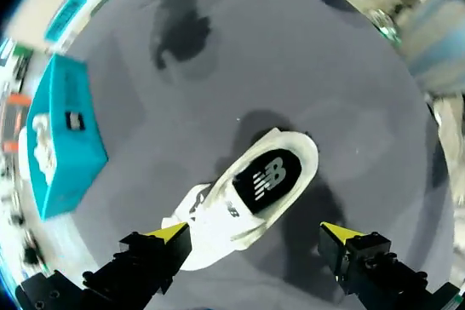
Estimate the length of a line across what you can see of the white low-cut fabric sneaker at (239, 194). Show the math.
True span ≈ 7.6 cm
Edges: (224, 173), (265, 230)
Span in pixels = sqrt((265 - 224)^2 + (230 - 173)^2) = 70 px
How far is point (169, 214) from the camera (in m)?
0.29
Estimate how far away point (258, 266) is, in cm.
27.8
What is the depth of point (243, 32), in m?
0.27
